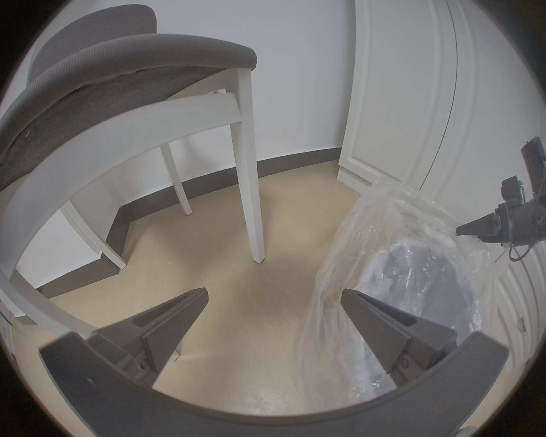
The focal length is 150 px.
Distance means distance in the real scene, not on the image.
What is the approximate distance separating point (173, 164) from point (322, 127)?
2.600ft

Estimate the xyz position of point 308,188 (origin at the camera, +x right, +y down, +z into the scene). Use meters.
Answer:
(0.176, -0.149, 0.694)

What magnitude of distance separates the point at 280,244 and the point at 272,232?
57 millimetres

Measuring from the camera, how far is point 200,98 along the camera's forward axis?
109 mm

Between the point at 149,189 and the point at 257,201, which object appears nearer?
the point at 257,201

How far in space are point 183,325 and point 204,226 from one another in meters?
0.497

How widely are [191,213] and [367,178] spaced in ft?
2.563

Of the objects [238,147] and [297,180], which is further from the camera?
[297,180]

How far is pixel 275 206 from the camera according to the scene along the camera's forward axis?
595 mm

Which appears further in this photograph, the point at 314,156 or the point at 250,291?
the point at 314,156

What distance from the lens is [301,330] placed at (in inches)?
11.00

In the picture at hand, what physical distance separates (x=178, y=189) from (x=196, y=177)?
0.145 meters

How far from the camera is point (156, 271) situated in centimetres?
37.1

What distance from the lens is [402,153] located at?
15.78 inches

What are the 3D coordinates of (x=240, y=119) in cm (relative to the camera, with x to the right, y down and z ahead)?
(-4.1, -12.9, 16.5)

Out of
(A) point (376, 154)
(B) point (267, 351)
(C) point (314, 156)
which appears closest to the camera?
(B) point (267, 351)

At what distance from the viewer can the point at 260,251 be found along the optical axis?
37.9 centimetres

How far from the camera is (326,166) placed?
892 mm

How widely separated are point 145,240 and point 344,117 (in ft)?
4.083

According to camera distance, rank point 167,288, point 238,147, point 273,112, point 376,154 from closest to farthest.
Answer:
1. point 238,147
2. point 167,288
3. point 376,154
4. point 273,112

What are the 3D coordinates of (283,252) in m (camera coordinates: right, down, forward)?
(0.031, 0.101, 0.436)

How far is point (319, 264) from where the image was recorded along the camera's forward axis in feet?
1.333

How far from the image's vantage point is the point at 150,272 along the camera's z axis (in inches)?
14.42
